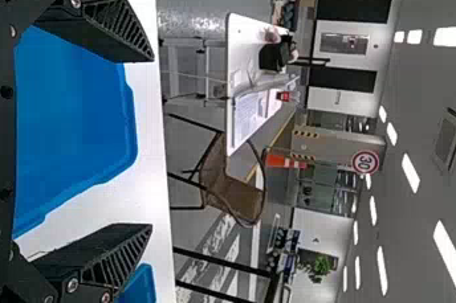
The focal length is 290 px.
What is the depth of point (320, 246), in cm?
932.6
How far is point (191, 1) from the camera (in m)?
2.15
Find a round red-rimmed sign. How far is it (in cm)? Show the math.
Location: (365, 162)
Endpoints: (351, 162), (379, 162)
Apparent size = 379 - 351 = 28 px
Actual size ~ 45.8 cm
Depth = focal length * actual size / apparent size = 290 * 45.8 / 28 = 474.4 cm
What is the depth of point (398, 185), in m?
5.94
